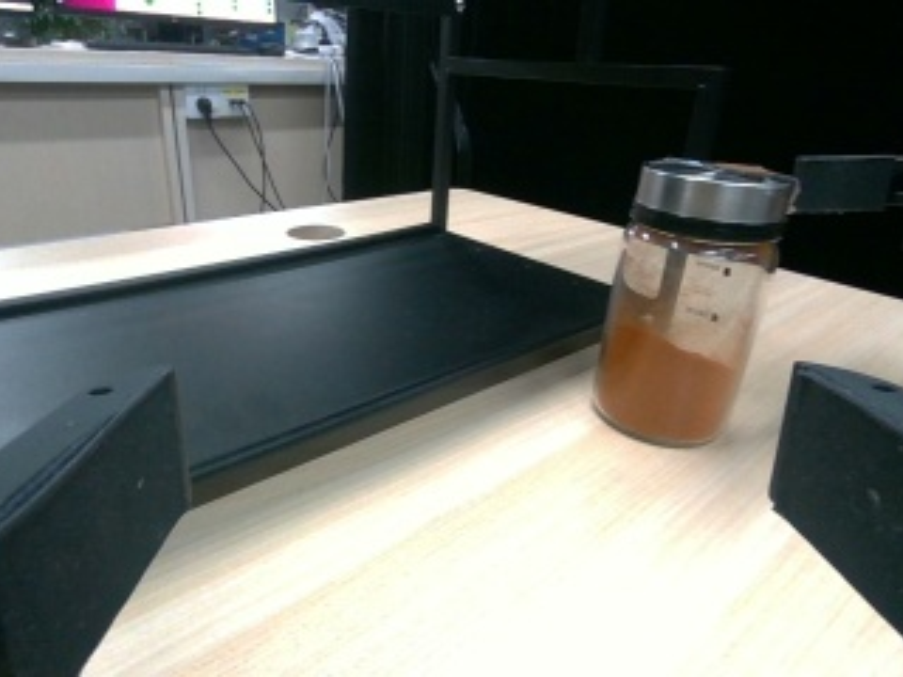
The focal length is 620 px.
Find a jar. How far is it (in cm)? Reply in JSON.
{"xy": [689, 300], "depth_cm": 22.7}
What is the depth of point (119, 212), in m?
1.528
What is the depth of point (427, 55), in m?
1.420
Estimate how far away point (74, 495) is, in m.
0.065
